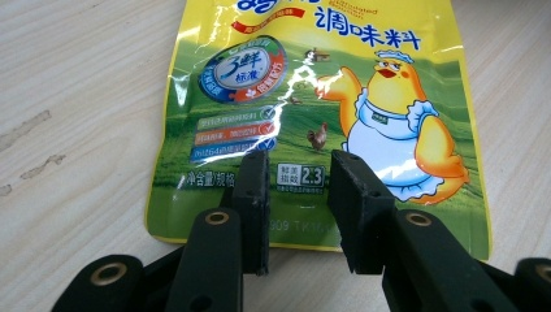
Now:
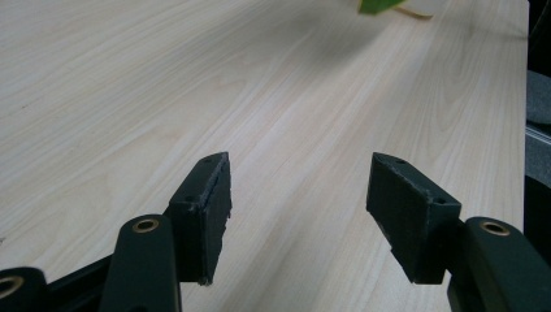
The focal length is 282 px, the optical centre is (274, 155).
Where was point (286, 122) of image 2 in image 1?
hidden
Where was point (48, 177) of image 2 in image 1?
[113, 93]
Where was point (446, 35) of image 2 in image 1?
out of view
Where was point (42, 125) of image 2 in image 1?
[111, 30]
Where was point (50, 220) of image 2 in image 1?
[111, 145]
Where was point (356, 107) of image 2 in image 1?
[507, 62]
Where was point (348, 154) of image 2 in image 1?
[490, 126]
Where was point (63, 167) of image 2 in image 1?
[129, 83]
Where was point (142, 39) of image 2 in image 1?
out of view
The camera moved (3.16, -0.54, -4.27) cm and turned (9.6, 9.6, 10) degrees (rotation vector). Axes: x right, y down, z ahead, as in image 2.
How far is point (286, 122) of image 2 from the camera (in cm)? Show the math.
Same point in image 1: hidden, so can't triangulate
Estimated depth ~ 22.5 cm
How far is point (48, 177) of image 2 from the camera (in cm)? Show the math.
Same point in image 1: (113, 93)
Lens distortion: small
Corrected for the turn = (113, 93) rotated by (-9.6, -9.6, -10) degrees = (41, 173)
Disparity in x = 41 - 48 = -7 px, too small to triangulate
Estimated depth ~ 17.4 cm
